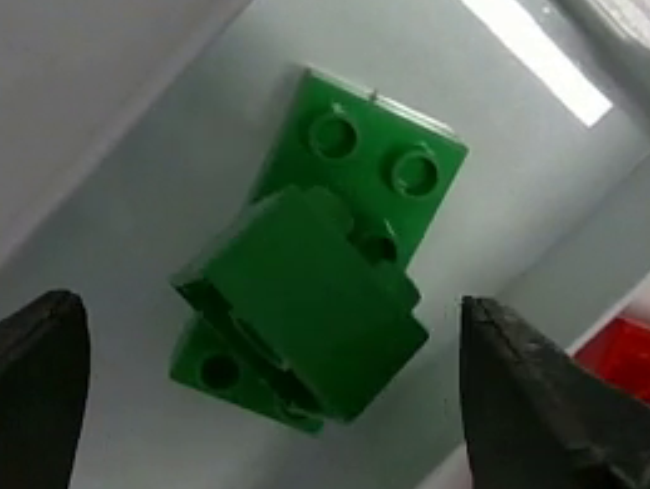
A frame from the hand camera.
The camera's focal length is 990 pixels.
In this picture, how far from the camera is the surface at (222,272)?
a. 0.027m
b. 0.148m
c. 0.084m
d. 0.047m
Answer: b. 0.148m
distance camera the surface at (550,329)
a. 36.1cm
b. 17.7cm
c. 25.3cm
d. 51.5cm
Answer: b. 17.7cm
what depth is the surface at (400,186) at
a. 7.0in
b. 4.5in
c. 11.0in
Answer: a. 7.0in
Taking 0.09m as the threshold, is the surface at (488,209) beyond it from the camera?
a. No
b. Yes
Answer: b. Yes
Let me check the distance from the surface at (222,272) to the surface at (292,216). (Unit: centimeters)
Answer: 1.3cm
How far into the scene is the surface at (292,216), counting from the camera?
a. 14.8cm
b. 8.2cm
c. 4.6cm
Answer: a. 14.8cm
